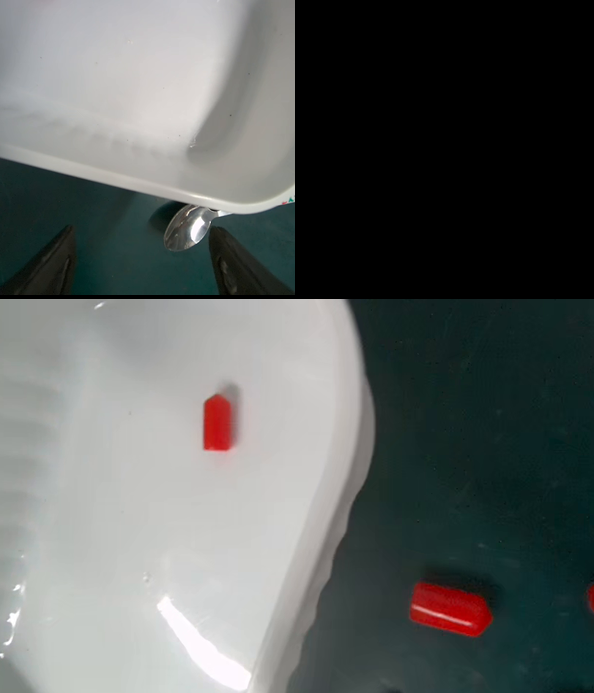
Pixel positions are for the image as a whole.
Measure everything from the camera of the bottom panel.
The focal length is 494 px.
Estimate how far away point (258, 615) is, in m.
0.19
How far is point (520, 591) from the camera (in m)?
0.16
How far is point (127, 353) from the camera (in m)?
0.21
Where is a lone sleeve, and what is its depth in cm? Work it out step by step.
Position in the image: (219, 422)
Edge pixels: (218, 395), (218, 450)
Span in pixels = 450 - 395 = 55 px
True span ~ 2.0 cm
Distance from the camera = focal length * true span / span in pixels = 494 * 2.0 / 55 = 18.0 cm
